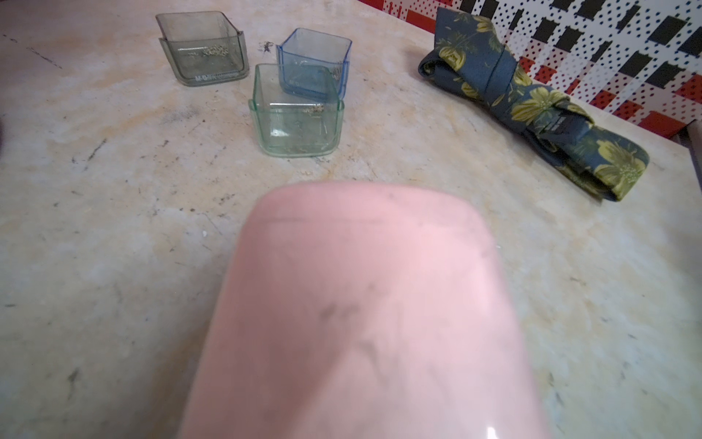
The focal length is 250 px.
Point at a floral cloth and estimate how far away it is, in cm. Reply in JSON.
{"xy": [471, 66], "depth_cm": 22.4}
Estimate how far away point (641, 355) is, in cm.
12.7
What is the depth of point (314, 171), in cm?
16.4
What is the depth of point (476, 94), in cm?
23.3
